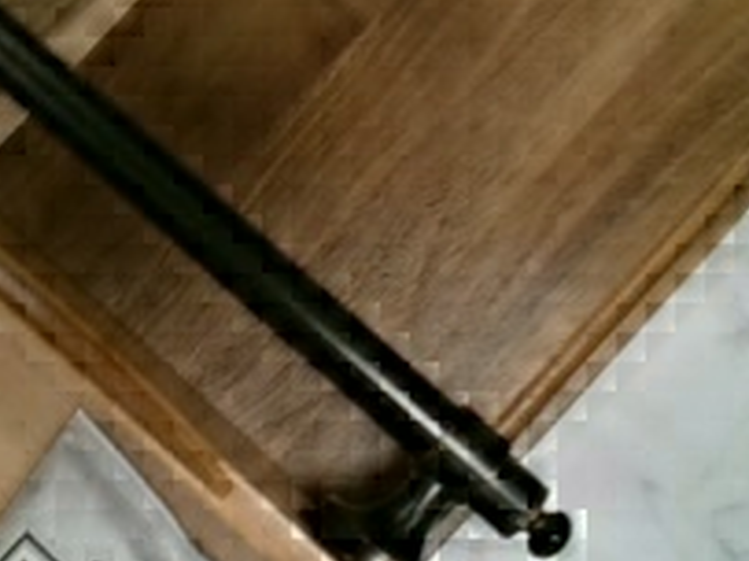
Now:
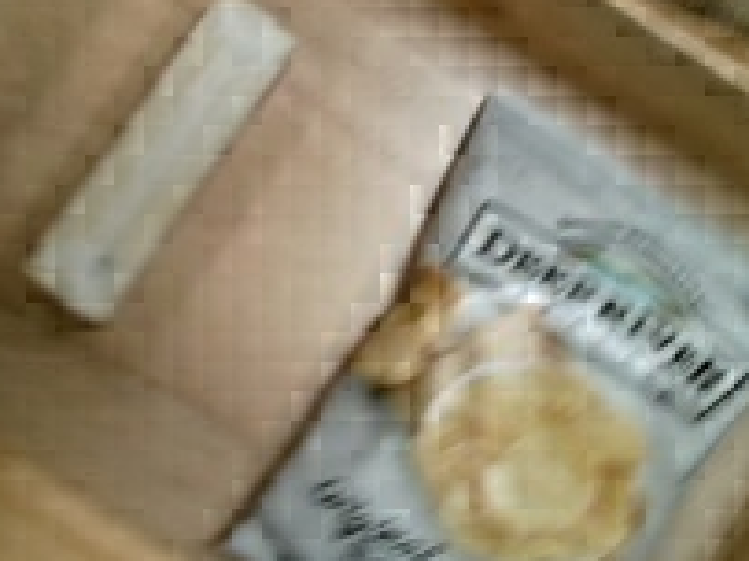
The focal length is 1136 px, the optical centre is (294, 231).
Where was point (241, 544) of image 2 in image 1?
out of view
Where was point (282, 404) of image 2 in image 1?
out of view
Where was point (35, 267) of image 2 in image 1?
out of view
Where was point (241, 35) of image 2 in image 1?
out of view
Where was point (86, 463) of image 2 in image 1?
out of view
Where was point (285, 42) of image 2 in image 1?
out of view
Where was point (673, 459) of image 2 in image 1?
out of view
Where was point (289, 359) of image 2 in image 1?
out of view
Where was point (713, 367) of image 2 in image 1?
out of view
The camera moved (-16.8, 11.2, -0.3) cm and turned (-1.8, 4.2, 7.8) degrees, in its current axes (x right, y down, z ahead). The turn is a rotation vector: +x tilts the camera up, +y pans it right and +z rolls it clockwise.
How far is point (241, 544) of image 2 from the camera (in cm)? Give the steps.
Match in image 1: out of view, so can't triangulate
Depth by eye ~ 37.8 cm
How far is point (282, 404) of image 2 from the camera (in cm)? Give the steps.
Match in image 1: out of view, so can't triangulate
Depth by eye ~ 39.9 cm
